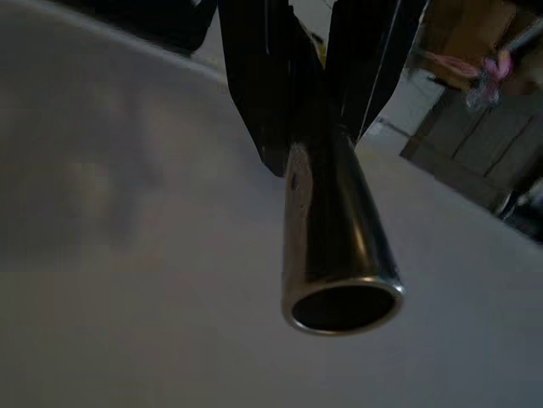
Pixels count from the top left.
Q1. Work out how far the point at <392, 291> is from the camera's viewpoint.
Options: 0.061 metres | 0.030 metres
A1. 0.061 metres

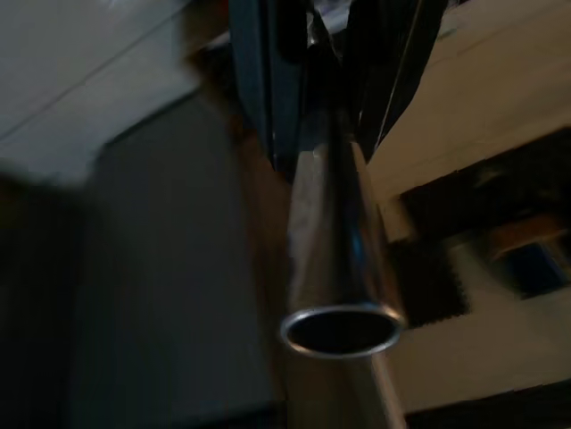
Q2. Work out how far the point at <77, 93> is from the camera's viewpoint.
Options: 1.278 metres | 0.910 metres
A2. 0.910 metres

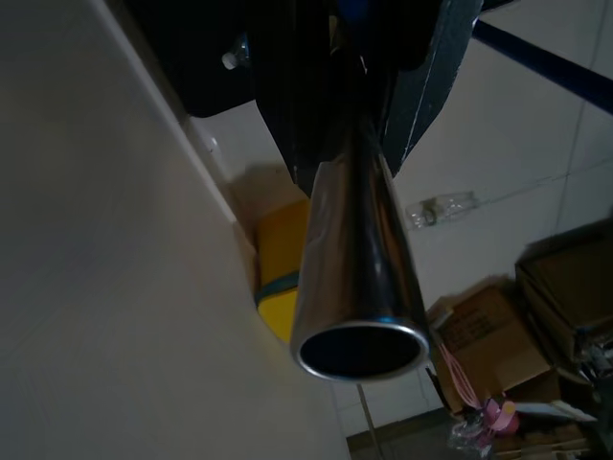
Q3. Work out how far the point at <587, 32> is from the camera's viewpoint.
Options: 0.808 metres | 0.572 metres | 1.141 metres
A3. 0.808 metres

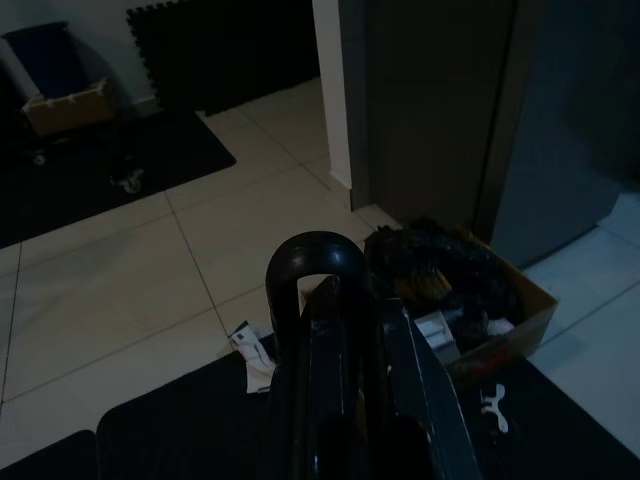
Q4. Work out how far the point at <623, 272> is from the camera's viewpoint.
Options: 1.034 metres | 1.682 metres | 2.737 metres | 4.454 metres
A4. 1.034 metres

